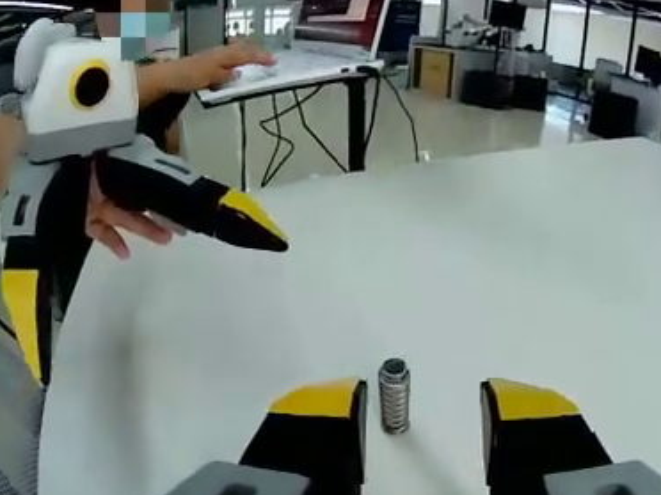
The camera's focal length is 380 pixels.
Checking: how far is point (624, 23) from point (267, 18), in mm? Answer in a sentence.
The straight-line distance between point (624, 23) and point (267, 18) is 5147 mm.

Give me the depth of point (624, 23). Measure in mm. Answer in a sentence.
In camera coordinates, point (624, 23) has a depth of 3348 mm.

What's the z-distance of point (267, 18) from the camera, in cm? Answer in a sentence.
In camera coordinates, point (267, 18) has a depth of 466 cm.

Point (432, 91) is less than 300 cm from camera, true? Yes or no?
No.

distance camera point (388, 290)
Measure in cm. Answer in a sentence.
From the lens, point (388, 290) is about 33 cm away.

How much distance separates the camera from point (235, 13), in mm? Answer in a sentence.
From where the picture was taken, point (235, 13) is about 4618 mm away.

